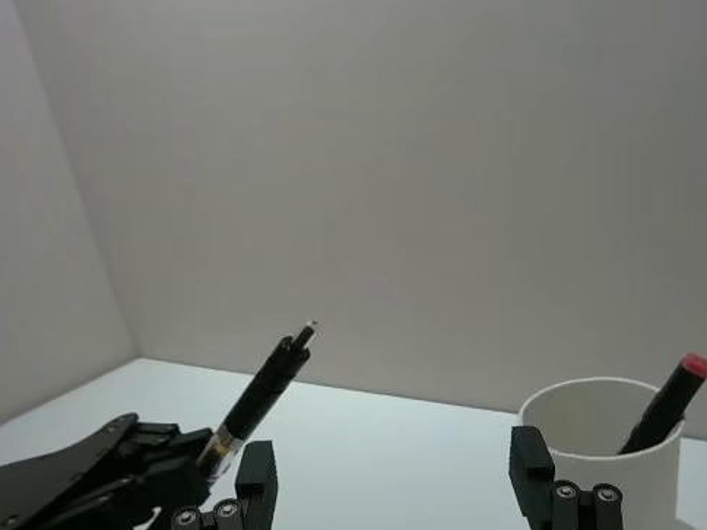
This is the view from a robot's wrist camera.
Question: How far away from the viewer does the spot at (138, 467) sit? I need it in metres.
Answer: 0.241 m.

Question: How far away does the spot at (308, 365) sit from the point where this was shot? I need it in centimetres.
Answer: 69.2 cm.

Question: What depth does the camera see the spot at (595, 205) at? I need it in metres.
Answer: 0.420 m.

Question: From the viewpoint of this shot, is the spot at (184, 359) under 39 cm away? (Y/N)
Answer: N.

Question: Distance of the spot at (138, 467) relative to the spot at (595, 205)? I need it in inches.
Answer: 13.7 in.

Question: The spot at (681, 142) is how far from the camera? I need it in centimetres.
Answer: 37.2 cm.

